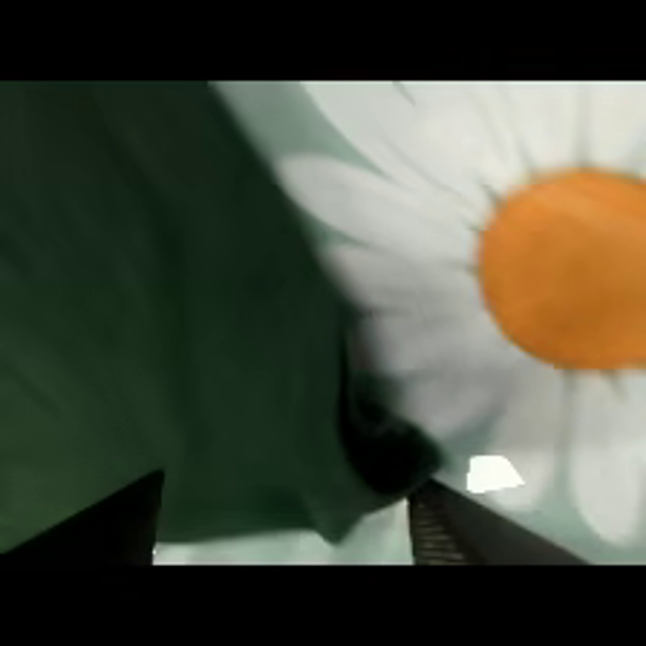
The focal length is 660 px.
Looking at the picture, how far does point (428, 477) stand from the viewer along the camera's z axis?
0.603 feet

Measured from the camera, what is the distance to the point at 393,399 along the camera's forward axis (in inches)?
7.14

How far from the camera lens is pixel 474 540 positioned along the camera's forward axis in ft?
0.484

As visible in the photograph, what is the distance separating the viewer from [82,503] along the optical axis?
29.0 cm

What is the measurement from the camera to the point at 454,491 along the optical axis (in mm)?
176

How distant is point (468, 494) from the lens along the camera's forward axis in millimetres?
187

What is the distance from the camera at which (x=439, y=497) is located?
0.562 feet

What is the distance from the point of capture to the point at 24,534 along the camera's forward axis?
0.294 metres
